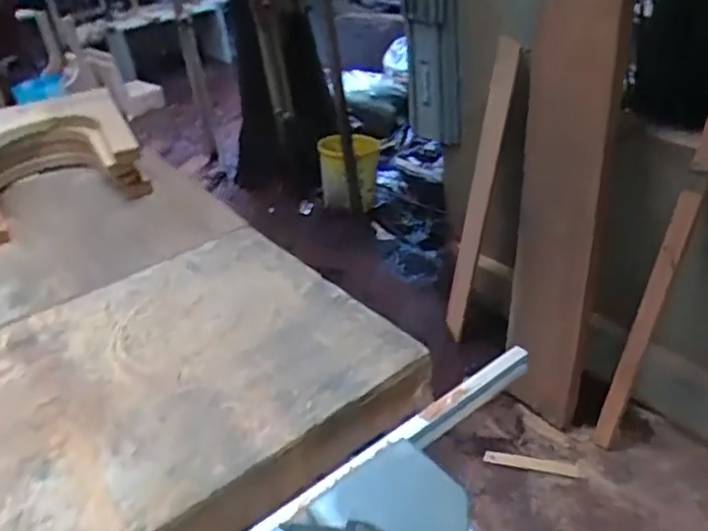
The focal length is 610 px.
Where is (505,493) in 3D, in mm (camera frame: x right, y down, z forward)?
(442, 664, 1769)

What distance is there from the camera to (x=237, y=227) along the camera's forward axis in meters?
1.380

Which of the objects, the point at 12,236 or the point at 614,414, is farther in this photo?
the point at 614,414

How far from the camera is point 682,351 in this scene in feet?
5.701

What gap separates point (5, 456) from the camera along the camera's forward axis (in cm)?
90.0

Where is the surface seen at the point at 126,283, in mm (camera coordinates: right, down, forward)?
(-440, 34, 1200)

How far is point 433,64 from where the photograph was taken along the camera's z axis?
225.4 cm

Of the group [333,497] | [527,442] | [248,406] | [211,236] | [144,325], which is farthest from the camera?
[527,442]

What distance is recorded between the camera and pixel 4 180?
1.747m

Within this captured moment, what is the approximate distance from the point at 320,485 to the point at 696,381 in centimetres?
145.3

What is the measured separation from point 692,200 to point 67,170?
1.695 metres

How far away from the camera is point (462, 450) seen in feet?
6.010

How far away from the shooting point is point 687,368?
1755 mm

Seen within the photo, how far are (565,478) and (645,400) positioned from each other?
35.5cm

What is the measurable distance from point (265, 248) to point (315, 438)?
51.6cm

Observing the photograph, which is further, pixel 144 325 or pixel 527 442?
pixel 527 442

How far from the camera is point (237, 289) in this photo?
1211mm

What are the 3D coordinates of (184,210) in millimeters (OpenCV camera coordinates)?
(-387, -126, 1410)

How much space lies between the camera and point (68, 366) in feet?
3.472

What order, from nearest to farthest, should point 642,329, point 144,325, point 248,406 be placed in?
point 248,406 < point 144,325 < point 642,329

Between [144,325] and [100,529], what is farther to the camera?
[144,325]

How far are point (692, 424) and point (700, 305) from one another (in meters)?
0.418

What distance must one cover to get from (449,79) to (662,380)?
1.179 meters
